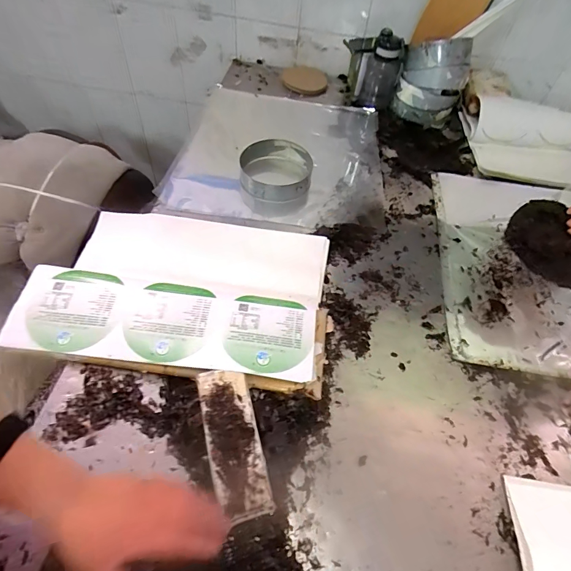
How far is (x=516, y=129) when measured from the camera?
3.385 ft

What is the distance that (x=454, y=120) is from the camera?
1124 mm

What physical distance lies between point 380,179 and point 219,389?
2.107 ft

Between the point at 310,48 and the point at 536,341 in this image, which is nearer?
the point at 536,341

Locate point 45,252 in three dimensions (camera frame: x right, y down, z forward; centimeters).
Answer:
(-65.0, -9.0, 101.1)

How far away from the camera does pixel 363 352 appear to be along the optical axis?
65.4 cm

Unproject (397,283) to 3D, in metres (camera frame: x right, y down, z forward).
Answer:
(0.224, -0.003, 0.746)

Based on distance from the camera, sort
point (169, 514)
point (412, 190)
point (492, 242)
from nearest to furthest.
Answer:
point (169, 514)
point (492, 242)
point (412, 190)

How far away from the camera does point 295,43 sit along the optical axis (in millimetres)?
1181

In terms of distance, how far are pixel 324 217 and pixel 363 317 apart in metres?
0.25

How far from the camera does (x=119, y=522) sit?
34.7 centimetres

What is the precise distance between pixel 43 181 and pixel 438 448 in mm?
1173

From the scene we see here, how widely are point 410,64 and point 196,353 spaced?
3.090 ft

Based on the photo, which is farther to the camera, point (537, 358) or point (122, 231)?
point (122, 231)

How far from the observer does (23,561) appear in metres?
0.45

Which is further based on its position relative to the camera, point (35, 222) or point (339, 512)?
point (35, 222)

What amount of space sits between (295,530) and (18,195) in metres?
1.08

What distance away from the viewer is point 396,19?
1.05m

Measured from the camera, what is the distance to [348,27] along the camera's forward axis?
3.992ft

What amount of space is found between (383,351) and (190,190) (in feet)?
1.81

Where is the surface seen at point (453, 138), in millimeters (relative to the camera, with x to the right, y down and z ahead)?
(483, -424, 1076)

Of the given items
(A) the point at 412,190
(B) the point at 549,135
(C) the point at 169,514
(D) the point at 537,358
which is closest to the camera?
(C) the point at 169,514

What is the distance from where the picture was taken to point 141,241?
794mm
